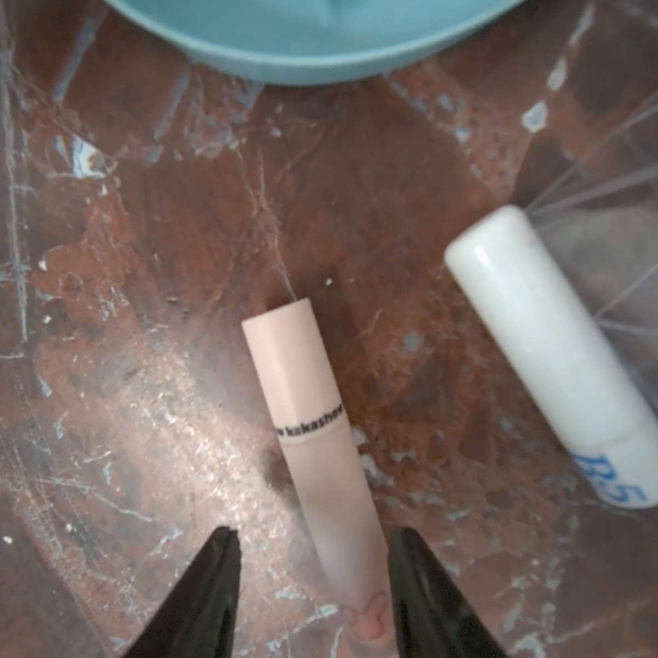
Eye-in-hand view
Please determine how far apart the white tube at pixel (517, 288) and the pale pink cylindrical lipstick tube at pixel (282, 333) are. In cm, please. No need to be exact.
Roughly 5 cm.
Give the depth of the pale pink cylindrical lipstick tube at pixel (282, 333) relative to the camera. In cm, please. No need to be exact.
Roughly 9 cm.
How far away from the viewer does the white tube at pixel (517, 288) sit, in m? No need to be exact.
Roughly 0.08 m.
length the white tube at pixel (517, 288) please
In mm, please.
Roughly 69 mm.
